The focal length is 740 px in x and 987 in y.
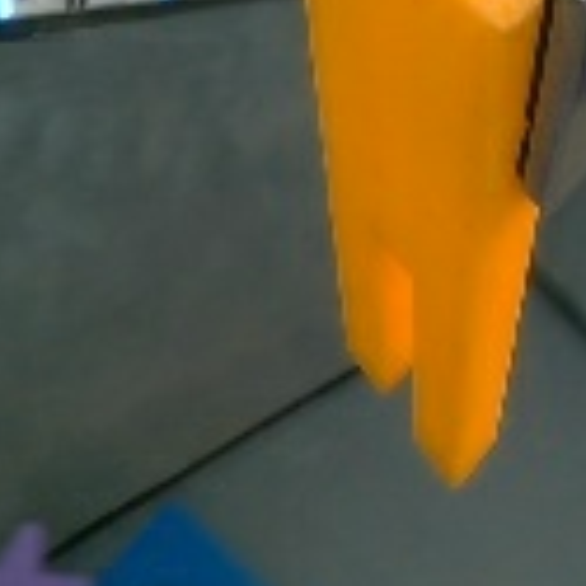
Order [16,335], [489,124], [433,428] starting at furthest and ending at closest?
[16,335] → [433,428] → [489,124]

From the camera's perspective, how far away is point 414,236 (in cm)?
15.3

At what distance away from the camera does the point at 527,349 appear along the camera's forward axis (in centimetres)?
59.3

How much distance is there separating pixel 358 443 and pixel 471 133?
1.313 feet

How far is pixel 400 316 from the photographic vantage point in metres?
0.209

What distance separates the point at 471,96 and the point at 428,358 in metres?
0.079

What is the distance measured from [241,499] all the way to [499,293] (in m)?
0.332

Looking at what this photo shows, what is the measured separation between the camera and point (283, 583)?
0.434m

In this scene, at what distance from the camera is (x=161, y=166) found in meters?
0.462

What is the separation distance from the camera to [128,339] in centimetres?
44.7

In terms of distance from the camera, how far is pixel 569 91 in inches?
4.05

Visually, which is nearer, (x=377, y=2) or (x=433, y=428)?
(x=377, y=2)

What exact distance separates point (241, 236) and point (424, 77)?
1.225ft

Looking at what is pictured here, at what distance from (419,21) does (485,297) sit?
0.054 m

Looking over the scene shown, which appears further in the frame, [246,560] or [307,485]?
[307,485]

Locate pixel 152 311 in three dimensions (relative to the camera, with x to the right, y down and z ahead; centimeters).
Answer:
(-8.2, 0.7, 45.6)

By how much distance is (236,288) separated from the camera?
1.597 feet

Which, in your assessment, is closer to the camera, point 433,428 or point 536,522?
point 433,428

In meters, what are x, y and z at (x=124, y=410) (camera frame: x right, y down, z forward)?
(-0.094, 0.049, 0.444)

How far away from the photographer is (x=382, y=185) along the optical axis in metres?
0.154

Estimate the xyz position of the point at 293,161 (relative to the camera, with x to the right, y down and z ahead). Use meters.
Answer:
(0.001, -0.069, 0.515)

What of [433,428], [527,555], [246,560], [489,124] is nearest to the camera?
[489,124]

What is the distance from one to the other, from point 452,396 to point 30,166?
308 millimetres
